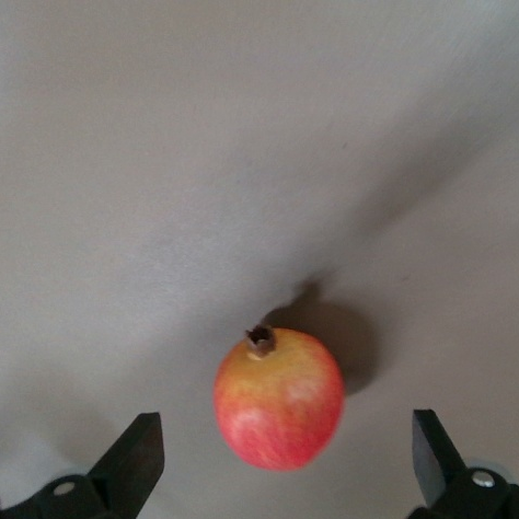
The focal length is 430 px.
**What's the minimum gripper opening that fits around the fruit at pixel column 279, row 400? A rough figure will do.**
7 centimeters

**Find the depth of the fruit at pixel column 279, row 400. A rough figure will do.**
22 centimeters

